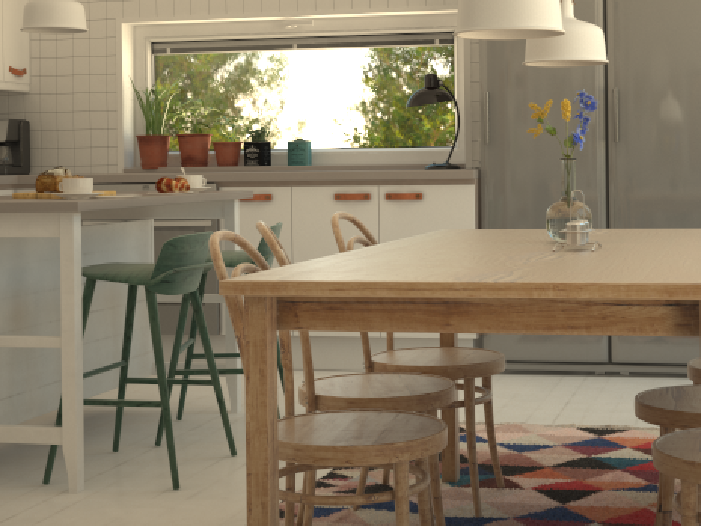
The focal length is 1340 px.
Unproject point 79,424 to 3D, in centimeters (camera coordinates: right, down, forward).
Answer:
(-80, 47, 408)

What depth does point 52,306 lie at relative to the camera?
4.63m

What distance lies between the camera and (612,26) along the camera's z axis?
581 cm

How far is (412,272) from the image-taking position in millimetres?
2518

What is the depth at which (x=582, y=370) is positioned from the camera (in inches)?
235

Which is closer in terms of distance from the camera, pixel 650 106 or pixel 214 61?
pixel 650 106

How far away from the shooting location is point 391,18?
677 centimetres

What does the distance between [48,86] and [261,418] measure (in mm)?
5064

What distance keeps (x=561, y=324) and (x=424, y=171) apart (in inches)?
145

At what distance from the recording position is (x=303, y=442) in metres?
2.67

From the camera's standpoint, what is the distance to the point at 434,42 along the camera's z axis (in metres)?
6.75

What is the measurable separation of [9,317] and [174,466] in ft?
2.51

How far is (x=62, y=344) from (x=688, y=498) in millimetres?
2204

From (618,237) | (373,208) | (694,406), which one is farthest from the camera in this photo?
(373,208)

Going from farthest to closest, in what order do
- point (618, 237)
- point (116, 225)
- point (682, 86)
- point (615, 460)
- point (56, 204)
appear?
point (682, 86) > point (116, 225) > point (615, 460) > point (56, 204) > point (618, 237)

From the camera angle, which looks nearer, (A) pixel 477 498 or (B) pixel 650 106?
(A) pixel 477 498

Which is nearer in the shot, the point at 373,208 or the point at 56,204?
the point at 56,204

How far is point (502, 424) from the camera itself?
4.89 metres

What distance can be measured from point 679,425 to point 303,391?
904 mm

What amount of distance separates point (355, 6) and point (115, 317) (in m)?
2.35

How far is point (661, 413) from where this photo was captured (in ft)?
9.53

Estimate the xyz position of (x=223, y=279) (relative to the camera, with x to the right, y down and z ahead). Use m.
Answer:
(-0.25, 0.03, 2.67)

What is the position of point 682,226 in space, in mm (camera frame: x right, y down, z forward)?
(1452, -156, 5779)
